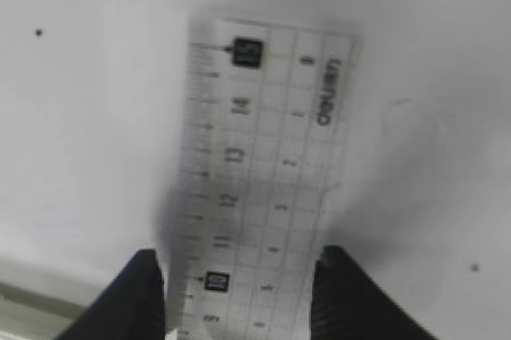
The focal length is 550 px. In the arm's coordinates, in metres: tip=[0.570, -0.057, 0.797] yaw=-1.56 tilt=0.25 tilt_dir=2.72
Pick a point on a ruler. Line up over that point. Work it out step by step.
Ruler: at (265, 129)
Going straight down, the gripper lands at: (235, 262)
Offset right in the picture ≈ 0.004 m
Offset up in the picture ≈ 0.034 m
Picture right, in the arm's axes = (cos(yaw), sin(yaw)) = (cos(-1.56), sin(-1.56)) = (0.011, -1.000)
Picture up, in the arm's axes = (-sin(yaw), cos(yaw)) = (1.000, 0.011)
Move = offset right × picture right + offset up × picture up = 0.004 × (0.011, -1.000) + 0.034 × (1.000, 0.011) = (0.034, -0.004) m
New position = tip + move = (0.570, -0.057) + (0.034, -0.004) = (0.604, -0.061) m
Distance to move = √(0.034² + (-0.004)²) = 0.034 m
Lined up to begin with (within 0.02 m)? 0.034 ≥ 0.02, so no
